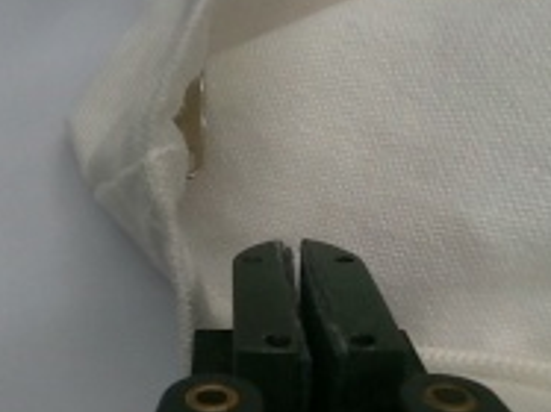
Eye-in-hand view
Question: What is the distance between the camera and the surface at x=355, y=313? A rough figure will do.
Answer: The camera is 0.08 m from the surface at x=355, y=313.

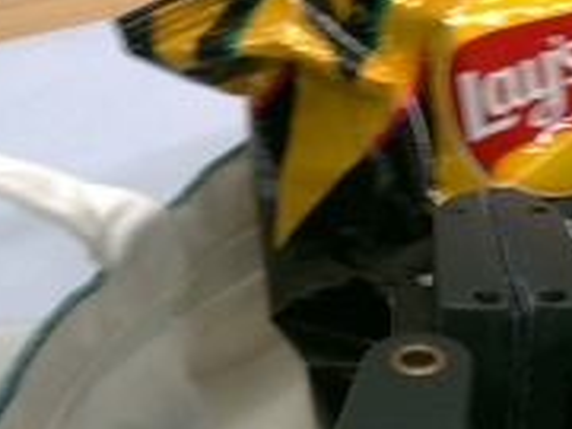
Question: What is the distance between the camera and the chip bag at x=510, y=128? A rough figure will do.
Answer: The camera is 0.13 m from the chip bag at x=510, y=128.

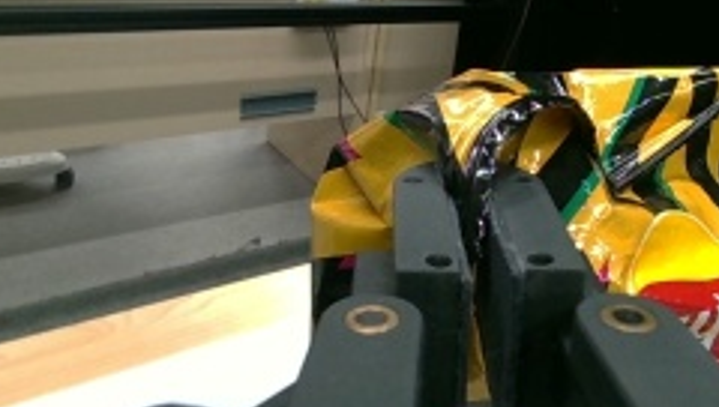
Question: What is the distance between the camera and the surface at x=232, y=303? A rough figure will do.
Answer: The camera is 0.61 m from the surface at x=232, y=303.

